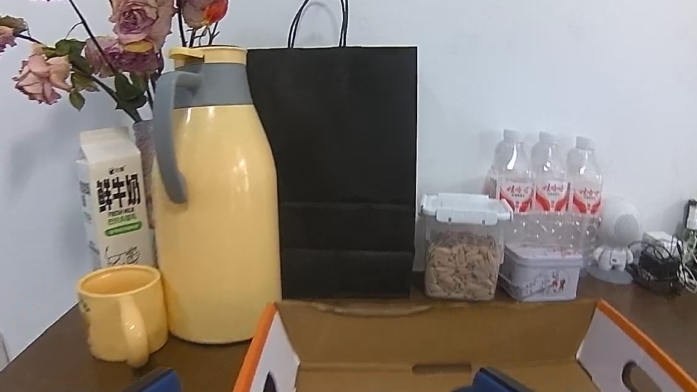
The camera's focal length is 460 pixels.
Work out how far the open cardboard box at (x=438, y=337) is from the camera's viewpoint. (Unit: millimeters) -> From the viewpoint of this photo, the open cardboard box at (x=438, y=337) is 421mm away.
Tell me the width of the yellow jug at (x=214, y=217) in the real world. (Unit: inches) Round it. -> The span of the yellow jug at (x=214, y=217) from edge to edge is 5in.
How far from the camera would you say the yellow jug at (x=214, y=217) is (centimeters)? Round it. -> From the viewpoint of this photo, the yellow jug at (x=214, y=217) is 44cm away.
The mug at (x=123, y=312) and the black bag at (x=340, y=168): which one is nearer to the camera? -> Comparing the mug at (x=123, y=312) and the black bag at (x=340, y=168), the smaller distance from the camera belongs to the mug.
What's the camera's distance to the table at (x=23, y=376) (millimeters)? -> Measured from the camera, the table at (x=23, y=376) is 393mm away.
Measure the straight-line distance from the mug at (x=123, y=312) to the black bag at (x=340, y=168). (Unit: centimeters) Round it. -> The mug at (x=123, y=312) and the black bag at (x=340, y=168) sit about 32cm from each other.
